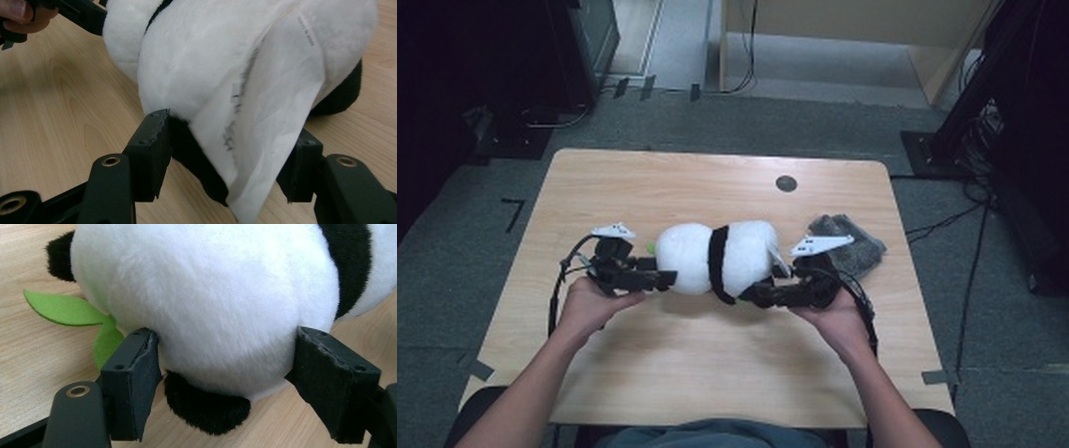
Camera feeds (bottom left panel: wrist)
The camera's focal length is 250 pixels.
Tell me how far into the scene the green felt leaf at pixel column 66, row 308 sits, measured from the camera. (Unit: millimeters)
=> 163mm.
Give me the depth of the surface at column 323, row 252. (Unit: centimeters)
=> 11.2cm.
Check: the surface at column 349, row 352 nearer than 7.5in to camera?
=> Yes.
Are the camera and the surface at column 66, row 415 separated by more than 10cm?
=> No.
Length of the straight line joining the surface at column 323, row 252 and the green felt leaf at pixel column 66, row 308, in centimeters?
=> 15.2cm.
